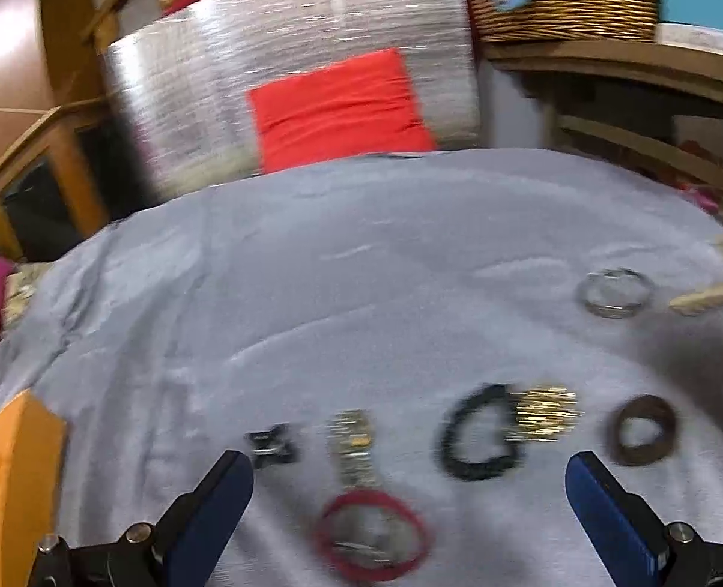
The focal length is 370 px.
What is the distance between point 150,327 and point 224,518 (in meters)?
0.392

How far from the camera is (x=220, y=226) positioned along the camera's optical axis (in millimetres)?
578

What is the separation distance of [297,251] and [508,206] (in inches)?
10.57

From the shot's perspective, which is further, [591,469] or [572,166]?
[572,166]

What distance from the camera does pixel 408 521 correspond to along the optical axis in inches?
6.09

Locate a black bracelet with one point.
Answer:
[477, 435]

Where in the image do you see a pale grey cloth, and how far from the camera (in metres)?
(384,273), 0.352 metres

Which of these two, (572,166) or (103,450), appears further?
(572,166)

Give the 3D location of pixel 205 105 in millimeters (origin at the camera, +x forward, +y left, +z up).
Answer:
(870, 444, 533)

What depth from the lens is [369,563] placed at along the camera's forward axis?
141 mm

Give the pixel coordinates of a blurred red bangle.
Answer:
[372, 537]

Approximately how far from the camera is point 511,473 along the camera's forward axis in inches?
6.42

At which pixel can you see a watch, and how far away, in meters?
(353, 447), 0.204 meters

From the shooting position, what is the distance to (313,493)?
0.184 metres

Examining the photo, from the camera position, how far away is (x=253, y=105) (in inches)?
33.80

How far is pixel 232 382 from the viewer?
289 mm

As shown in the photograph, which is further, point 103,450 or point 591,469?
point 103,450

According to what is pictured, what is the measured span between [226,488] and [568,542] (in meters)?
0.153

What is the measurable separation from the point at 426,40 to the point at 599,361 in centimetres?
97.3

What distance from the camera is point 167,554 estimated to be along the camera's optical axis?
0.179ft

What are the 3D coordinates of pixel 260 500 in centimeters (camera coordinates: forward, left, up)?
(18.7, 6.3, -11.9)
